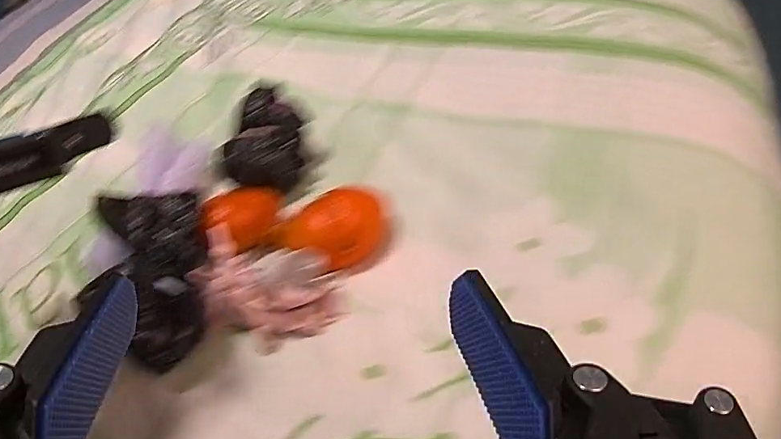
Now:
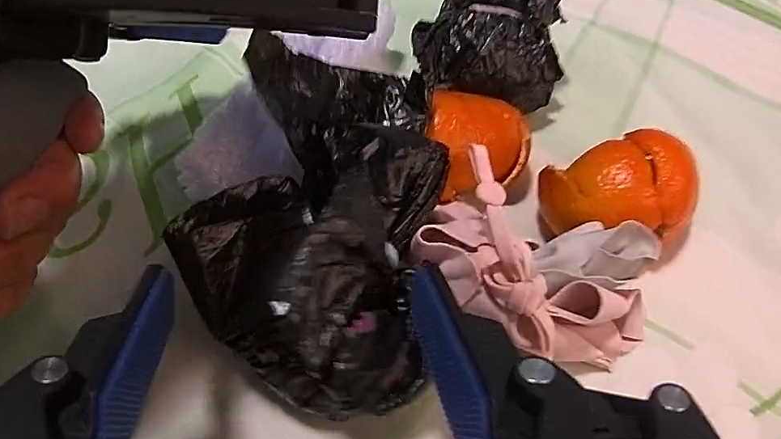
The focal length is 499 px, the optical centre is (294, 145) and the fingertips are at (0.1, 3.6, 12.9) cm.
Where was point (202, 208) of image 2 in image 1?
[88, 284]
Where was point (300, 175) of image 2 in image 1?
[134, 258]
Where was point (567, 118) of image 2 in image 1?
[322, 184]
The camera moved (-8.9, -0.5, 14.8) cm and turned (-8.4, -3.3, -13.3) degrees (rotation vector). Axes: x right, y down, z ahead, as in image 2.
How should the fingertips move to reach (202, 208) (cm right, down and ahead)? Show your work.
Same point in image 1: (88, 284)
Lens distortion: too large to triangulate
Estimated depth ~ 13.7 cm
Right of the camera = (x - centre x) * depth / focal length = (202 - 294) * 13.7 / 499 = -2.5 cm
Down from the camera = (y - centre y) * depth / focal length = (208 - 145) * 13.7 / 499 = 1.7 cm
From the fingertips = (right, down, depth) - fingertips = (-2.5, 1.7, 13.7) - (0.1, 3.6, 12.9) = (-2.6, -1.9, 0.8) cm
If I closed now, would that point be between the fingertips? maybe
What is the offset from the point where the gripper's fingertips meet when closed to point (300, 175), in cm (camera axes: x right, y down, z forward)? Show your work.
Same point in image 1: (134, 258)
Lens distortion: too large to triangulate
Estimated depth ~ 14.8 cm
Right of the camera = (x - centre x) * depth / focal length = (300 - 294) * 14.8 / 499 = 0.2 cm
Down from the camera = (y - centre y) * depth / focal length = (175 - 145) * 14.8 / 499 = 0.9 cm
From the fingertips = (right, down, depth) - fingertips = (0.2, 0.9, 14.8) - (0.1, 3.6, 12.9) = (0.1, -2.7, 1.9) cm
If I closed now, would that point be between the fingertips? no
